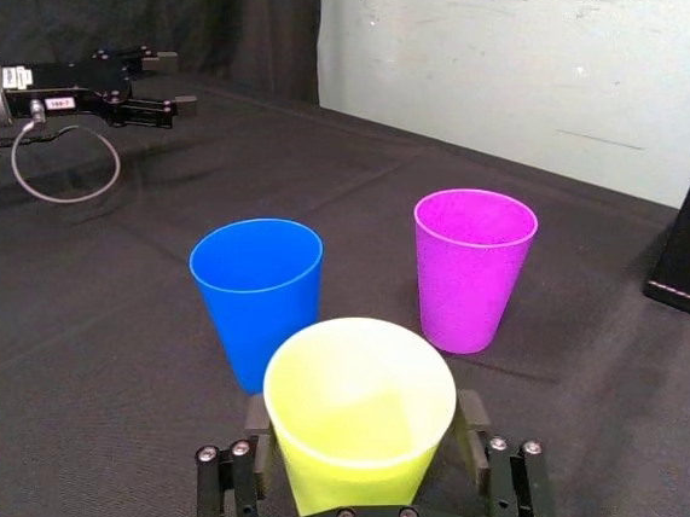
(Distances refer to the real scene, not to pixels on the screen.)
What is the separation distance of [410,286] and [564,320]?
0.102 metres

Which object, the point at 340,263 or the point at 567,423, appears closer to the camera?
the point at 567,423

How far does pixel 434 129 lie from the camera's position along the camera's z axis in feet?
2.928

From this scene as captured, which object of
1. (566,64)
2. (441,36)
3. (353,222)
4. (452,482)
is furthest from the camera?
(441,36)

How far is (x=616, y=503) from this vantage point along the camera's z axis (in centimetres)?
20.8

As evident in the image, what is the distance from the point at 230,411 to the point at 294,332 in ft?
0.205

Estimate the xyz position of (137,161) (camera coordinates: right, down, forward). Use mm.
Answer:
(-238, -112, 538)

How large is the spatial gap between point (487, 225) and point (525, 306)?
0.227 ft

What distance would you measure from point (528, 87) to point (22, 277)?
0.705 m

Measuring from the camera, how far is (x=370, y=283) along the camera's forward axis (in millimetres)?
343

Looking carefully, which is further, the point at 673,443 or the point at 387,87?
the point at 387,87

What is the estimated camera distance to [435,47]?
2.698 ft

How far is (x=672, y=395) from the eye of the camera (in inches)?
10.07

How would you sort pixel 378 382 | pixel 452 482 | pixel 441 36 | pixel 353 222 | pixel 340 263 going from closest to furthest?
1. pixel 378 382
2. pixel 452 482
3. pixel 340 263
4. pixel 353 222
5. pixel 441 36

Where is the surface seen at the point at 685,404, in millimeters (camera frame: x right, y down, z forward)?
(179, 77, 251)

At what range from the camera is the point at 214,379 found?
269 millimetres

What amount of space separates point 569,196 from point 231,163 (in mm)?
349

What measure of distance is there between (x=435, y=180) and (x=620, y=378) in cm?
26.7

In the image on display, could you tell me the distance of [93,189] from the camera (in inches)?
18.77

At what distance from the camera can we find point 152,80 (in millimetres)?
848

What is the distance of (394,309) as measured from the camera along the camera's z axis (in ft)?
1.043

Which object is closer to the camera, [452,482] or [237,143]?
[452,482]

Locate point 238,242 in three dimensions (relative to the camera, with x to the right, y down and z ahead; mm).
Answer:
(-57, -9, 255)
